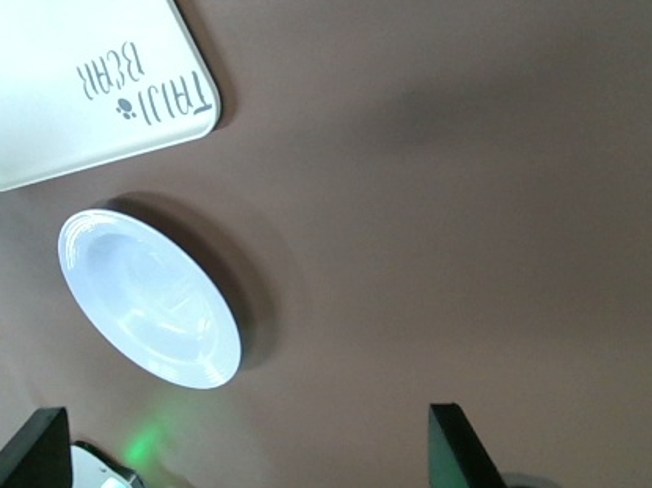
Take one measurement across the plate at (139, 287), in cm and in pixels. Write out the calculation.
Real span ≈ 21.6 cm
Edges: (69, 219), (229, 379)
Span in pixels = √((229 - 69)² + (379 - 219)²) = 226 px
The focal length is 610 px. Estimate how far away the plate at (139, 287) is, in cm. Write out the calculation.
Distance = focal length × real span / span in pixels = 610 × 21.6 / 226 = 58.3 cm
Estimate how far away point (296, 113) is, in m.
0.420
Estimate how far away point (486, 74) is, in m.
0.340
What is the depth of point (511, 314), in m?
0.419
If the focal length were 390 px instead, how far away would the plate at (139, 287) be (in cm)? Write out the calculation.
Distance = focal length × real span / span in pixels = 390 × 21.6 / 226 = 37.3 cm
